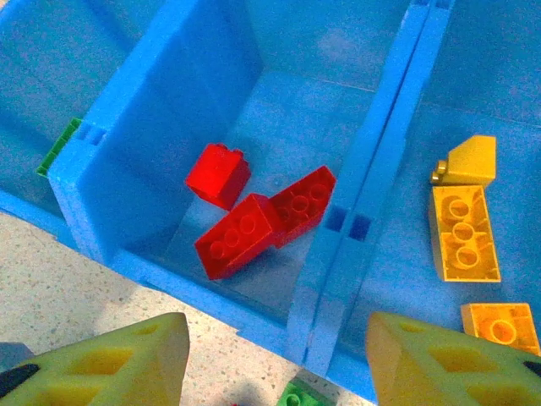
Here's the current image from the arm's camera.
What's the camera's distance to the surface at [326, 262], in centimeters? 13.7
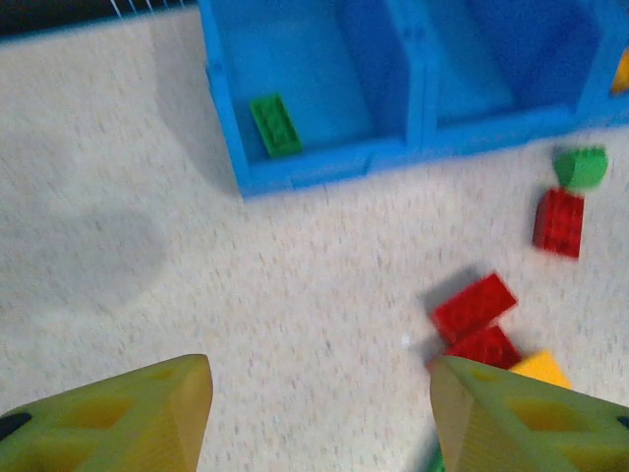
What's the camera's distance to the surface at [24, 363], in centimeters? 30.7
